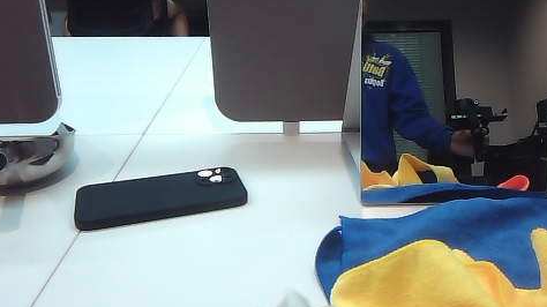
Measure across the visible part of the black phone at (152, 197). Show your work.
Real span ≈ 15.9 cm
Edges: (75, 209), (243, 184)
Span in pixels = √((243 - 75)² + (209 - 184)²) = 170 px
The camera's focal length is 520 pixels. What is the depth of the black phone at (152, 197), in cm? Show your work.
Distance from the camera = focal length · real span / span in pixels = 520 · 15.9 / 170 = 48.6 cm
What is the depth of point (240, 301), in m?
0.39
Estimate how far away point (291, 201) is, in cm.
53.9
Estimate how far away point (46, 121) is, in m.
0.74
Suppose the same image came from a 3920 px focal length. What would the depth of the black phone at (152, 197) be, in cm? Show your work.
Distance from the camera = focal length · real span / span in pixels = 3920 · 15.9 / 170 = 366.6 cm
